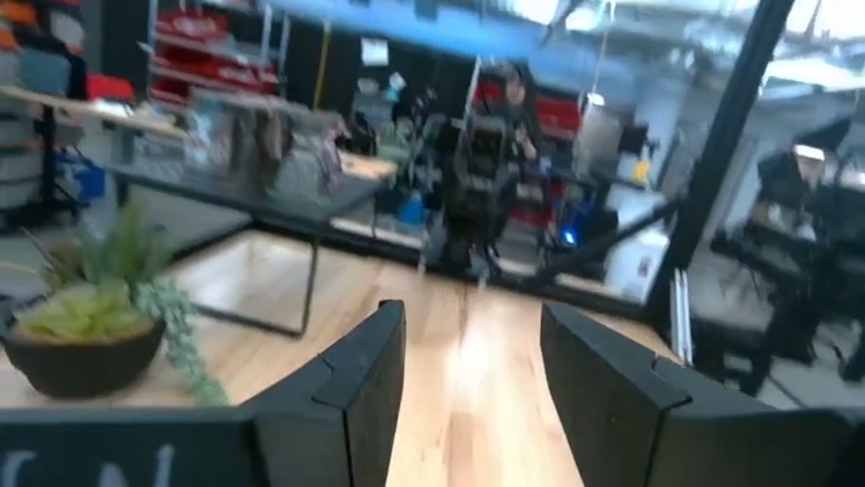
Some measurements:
Should the TCP slide left or right to align with the potted plant at x=83, y=340? Reply in plain English.
Answer:
Aligning the TCP with the potted plant at x=83, y=340 requires a shift to the left.
Which vertical way does the arm shift, in its camera's picture, to aim straight at the potted plant at x=83, y=340? Reply in plain English.
Answer:
In the camera picture, the jaws need to travel toward the potted plant at x=83, y=340 by going down.
What's the distance to the potted plant at x=83, y=340 from the camera position, in cm? Reply in plain English.
Answer:
The range from the camera to the potted plant at x=83, y=340 is 30 centimeters.
